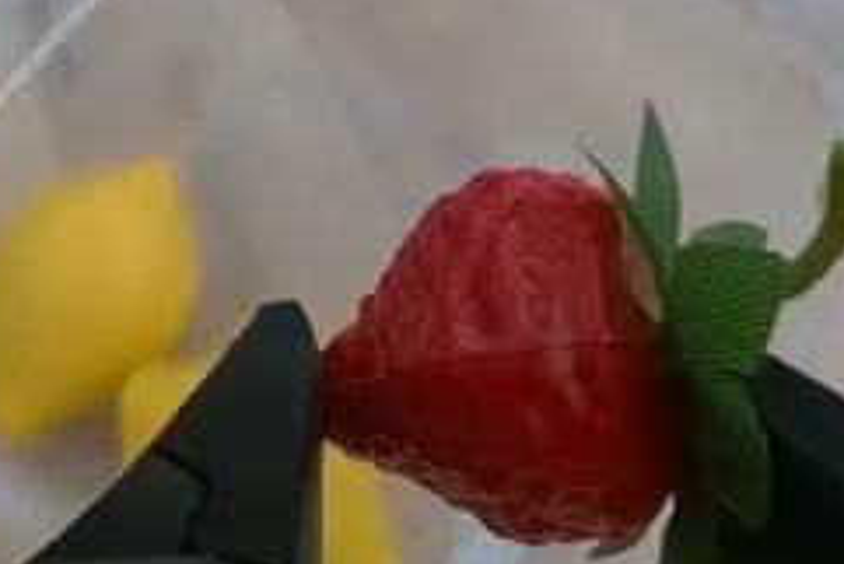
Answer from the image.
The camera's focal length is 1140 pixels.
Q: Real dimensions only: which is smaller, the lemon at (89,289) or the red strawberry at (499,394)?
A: The red strawberry.
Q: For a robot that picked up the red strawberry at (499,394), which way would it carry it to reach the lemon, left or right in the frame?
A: Left.
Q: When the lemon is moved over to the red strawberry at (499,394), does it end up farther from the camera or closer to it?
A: Closer.
